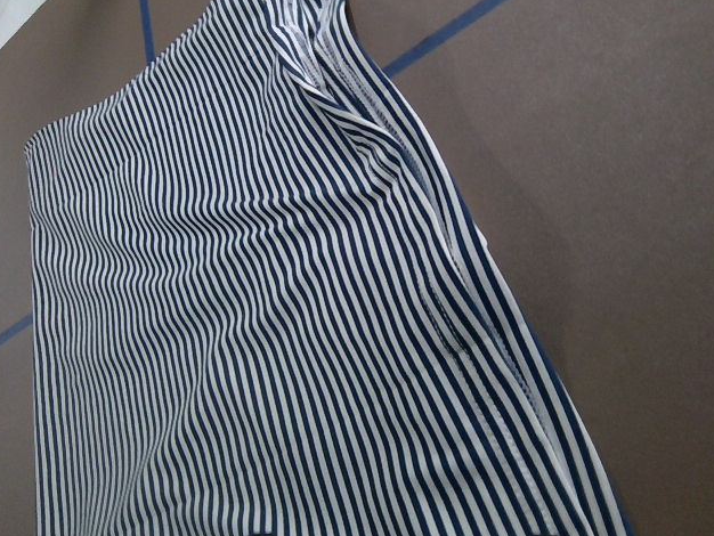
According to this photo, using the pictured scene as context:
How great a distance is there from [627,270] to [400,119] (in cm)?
13.1

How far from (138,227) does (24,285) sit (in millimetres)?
146

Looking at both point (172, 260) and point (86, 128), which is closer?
point (172, 260)

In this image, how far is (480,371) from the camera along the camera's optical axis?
219 mm

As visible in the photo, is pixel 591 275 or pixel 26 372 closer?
pixel 591 275

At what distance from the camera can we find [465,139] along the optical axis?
263 millimetres

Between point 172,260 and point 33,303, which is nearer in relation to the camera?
point 172,260

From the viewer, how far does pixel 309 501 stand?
24.6 centimetres

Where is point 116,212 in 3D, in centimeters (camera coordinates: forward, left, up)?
(39.8, 18.1, 4.2)

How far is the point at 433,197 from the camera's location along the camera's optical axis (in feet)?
0.822

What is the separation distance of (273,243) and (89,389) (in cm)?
17.5

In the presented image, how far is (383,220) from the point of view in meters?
0.265

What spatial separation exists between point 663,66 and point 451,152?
0.318 ft

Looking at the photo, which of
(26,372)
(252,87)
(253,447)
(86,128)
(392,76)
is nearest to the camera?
(253,447)

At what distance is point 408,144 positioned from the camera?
0.882 feet

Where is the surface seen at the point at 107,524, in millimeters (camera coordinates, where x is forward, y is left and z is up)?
(310, 147, -151)

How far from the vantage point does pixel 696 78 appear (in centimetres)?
21.5

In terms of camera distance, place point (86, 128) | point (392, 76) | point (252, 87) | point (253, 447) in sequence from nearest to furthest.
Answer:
point (253, 447)
point (392, 76)
point (252, 87)
point (86, 128)

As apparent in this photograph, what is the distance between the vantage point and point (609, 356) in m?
0.203

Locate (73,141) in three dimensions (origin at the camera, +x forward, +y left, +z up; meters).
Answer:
(0.456, 0.246, 0.109)

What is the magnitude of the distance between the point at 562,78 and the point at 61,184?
1.335 feet

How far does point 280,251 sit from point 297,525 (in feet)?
0.455

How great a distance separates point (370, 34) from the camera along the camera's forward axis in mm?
320
